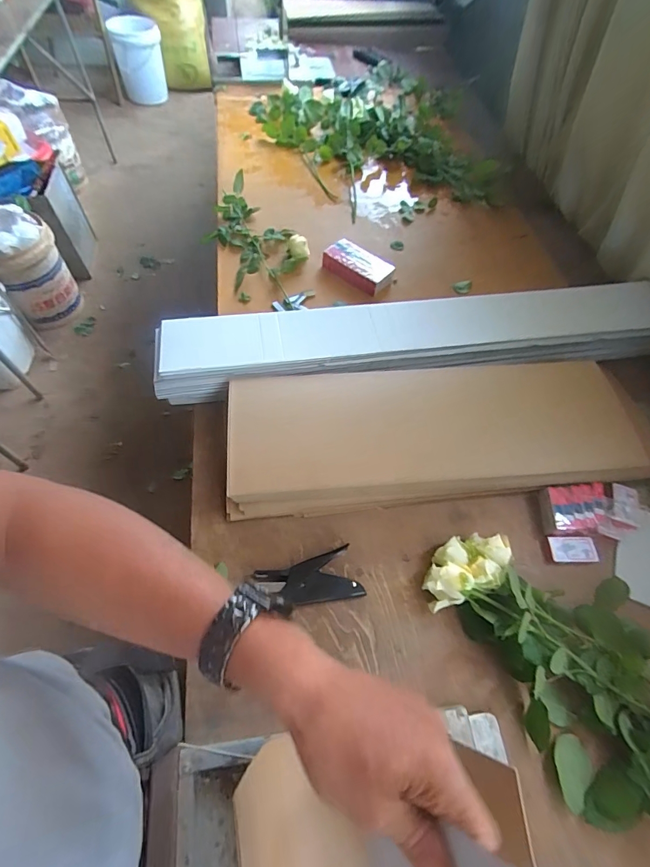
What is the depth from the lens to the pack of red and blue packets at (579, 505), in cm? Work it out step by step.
Edge pixels: (538, 499), (611, 499)
Actual size across the view ≈ 11.6 cm
Size in the image = 611 - 538 = 73 px
Focal length ≈ 410 px
Depth = focal length * actual size / size in the image = 410 * 11.6 / 73 = 65.2 cm
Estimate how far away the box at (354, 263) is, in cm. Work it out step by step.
Edge pixels: (325, 248), (390, 285)
Actual size across the view ≈ 16.6 cm
Size in the image = sqrt((390 - 325)^2 + (285 - 248)^2) = 75 px
Depth = focal length * actual size / size in the image = 410 * 16.6 / 75 = 90.7 cm
